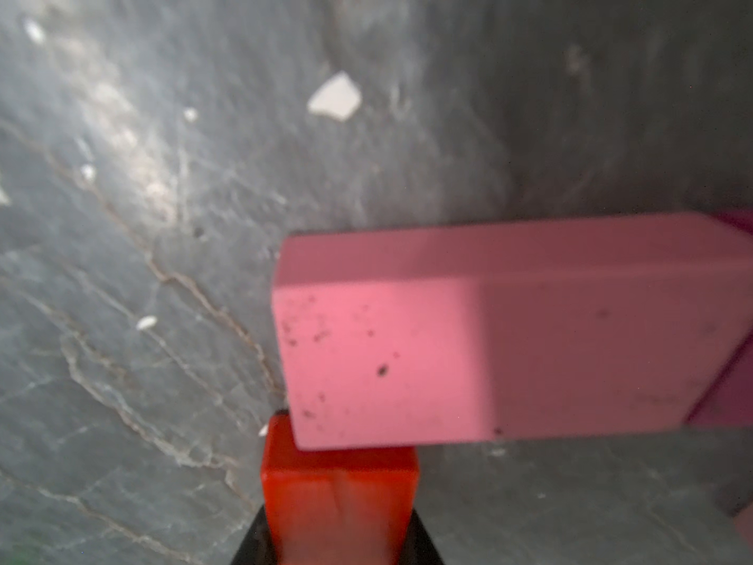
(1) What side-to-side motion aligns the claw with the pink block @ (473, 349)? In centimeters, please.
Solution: right 1.7
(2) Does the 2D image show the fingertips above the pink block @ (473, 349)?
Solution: no
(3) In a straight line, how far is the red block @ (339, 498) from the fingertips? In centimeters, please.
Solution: 3.2
